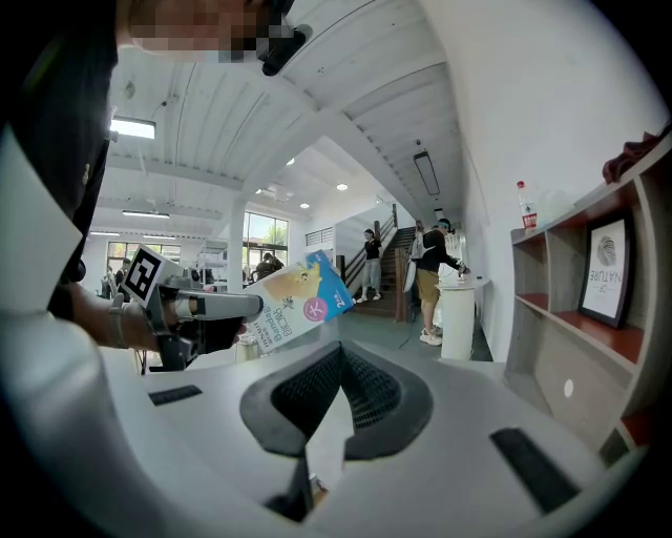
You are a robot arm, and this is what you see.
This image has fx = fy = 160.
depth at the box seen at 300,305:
19.6 centimetres
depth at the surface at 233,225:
271.9 centimetres
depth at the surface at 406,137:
162.9 centimetres
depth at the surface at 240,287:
274.5 centimetres
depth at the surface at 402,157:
201.2 centimetres
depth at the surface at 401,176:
248.8 centimetres
